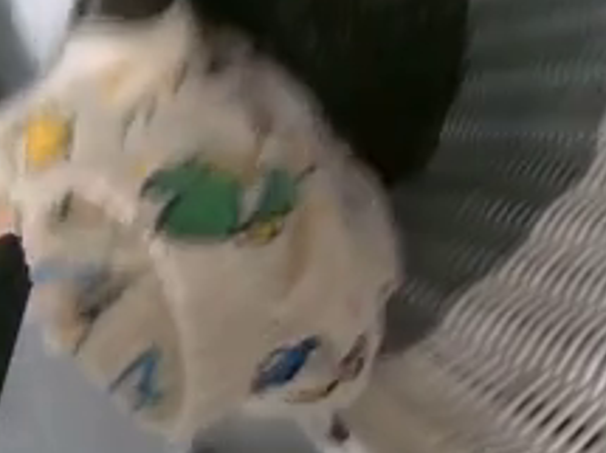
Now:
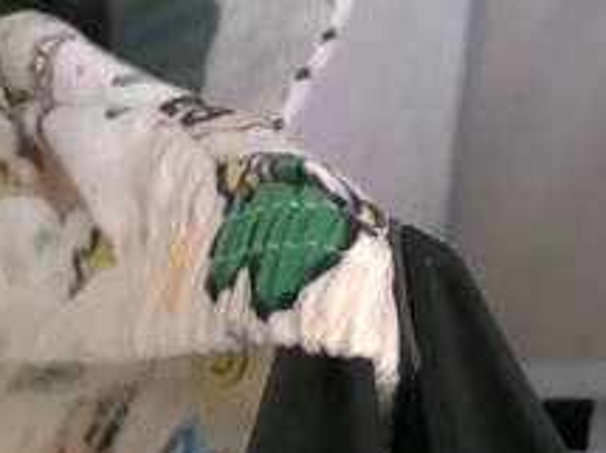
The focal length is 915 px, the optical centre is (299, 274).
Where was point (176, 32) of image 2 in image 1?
[559, 53]
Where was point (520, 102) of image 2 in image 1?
out of view
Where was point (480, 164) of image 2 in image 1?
out of view
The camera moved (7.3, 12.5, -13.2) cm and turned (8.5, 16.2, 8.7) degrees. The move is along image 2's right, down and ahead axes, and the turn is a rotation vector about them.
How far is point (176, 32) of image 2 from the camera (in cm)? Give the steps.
Same point in image 1: (559, 53)
Lens distortion: small
Without the rotation = (559, 53) rotated by (-8.5, -16.2, -8.7) degrees = (267, 183)
Shift in y = 183 - 32 = 151 px
Pixels from centre = 183 - 274 = -91 px
Depth = (focal length · move down - pixels from centre · move ahead) / shift = (915 · 12.5 - (-91) · (-13.2)) / 151 = (11437.5 - 1201.2) / 151 = 10236.3 / 151 = 67.8 cm
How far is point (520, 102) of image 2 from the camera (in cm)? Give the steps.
Same point in image 1: out of view, so can't triangulate
Estimated depth ≈ 117.5 cm
